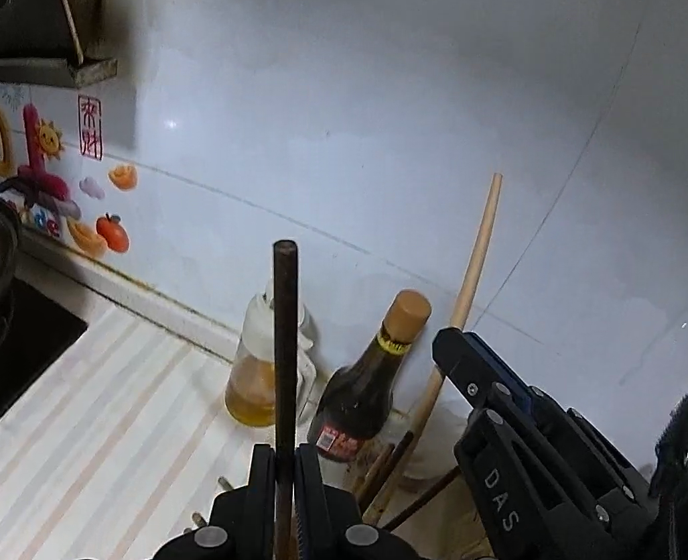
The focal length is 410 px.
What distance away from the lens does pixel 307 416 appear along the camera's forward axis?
464 mm

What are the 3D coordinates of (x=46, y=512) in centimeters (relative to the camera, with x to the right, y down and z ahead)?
(-30.2, 23.1, 28.7)

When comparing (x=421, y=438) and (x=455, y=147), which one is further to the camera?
(x=421, y=438)

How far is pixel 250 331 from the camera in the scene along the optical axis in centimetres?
37.6

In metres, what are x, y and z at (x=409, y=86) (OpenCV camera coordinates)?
(0.053, -0.146, 0.282)

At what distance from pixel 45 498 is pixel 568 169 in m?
0.571

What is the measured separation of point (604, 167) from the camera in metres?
0.258

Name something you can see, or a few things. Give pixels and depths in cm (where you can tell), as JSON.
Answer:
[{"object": "brown sauce bottle", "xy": [368, 387], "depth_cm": 38.0}, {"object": "light chopstick", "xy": [471, 275]}, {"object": "oil bottle", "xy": [256, 382], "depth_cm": 40.7}, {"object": "dark chopstick", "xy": [285, 334]}]

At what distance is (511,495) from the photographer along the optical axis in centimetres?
9.2

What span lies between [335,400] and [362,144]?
9.62 inches

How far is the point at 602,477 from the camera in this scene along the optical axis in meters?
0.127

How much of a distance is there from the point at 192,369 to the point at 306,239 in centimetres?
23.8

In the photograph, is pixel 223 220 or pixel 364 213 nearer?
pixel 364 213

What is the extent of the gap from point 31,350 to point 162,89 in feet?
1.216

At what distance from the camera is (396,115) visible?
298mm

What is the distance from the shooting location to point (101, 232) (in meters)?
0.477

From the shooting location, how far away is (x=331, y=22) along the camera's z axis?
0.879 ft

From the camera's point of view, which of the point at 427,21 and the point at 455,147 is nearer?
the point at 427,21
